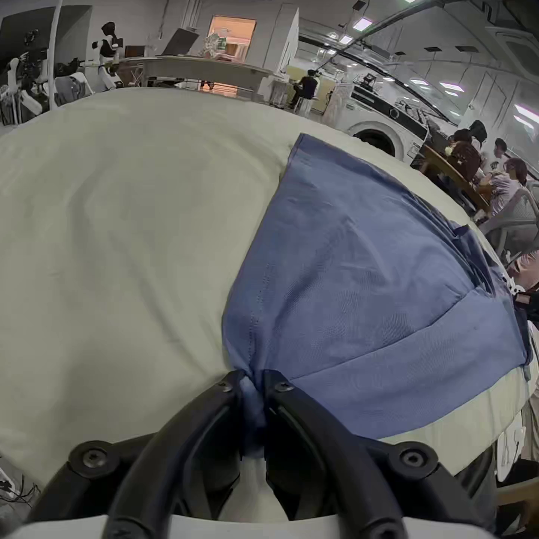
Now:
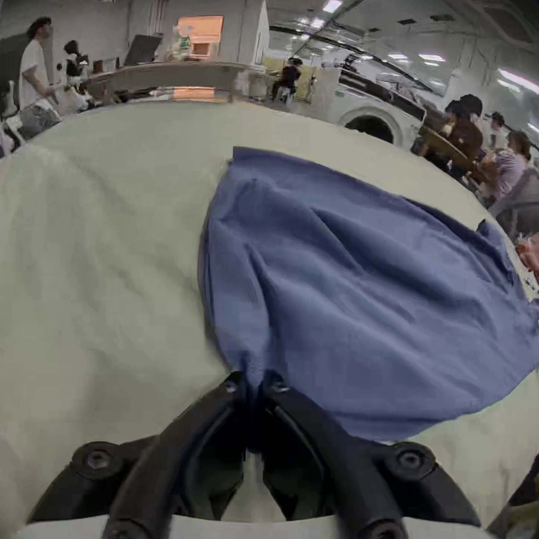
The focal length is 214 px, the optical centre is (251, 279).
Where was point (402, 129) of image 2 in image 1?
[404, 145]
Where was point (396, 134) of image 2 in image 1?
[398, 149]
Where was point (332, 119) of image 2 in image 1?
[341, 128]
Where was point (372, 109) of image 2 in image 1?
[379, 124]
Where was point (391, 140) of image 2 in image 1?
[393, 154]
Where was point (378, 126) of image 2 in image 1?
[382, 140]
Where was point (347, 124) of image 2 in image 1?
[354, 135]
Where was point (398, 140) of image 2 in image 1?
[400, 155]
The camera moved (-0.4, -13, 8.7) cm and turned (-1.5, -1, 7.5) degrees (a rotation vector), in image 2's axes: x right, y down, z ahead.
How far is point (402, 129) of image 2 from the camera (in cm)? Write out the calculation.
Match in image 1: (404, 145)
Lens distortion: too large to triangulate
Depth ≈ 82.1 cm
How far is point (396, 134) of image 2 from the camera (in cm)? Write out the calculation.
Match in image 1: (398, 149)
Lens distortion: too large to triangulate
Depth ≈ 86.3 cm
